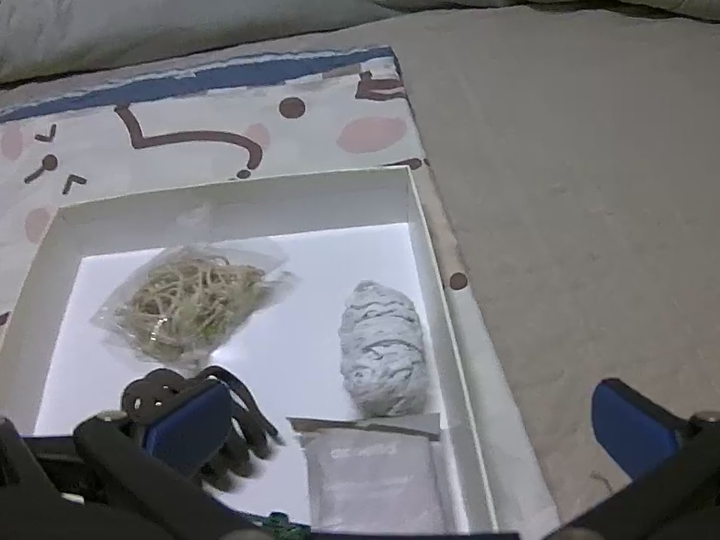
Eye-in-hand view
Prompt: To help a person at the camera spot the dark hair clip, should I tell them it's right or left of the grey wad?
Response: left

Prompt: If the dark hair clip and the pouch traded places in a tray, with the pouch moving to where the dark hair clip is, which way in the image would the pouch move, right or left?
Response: left

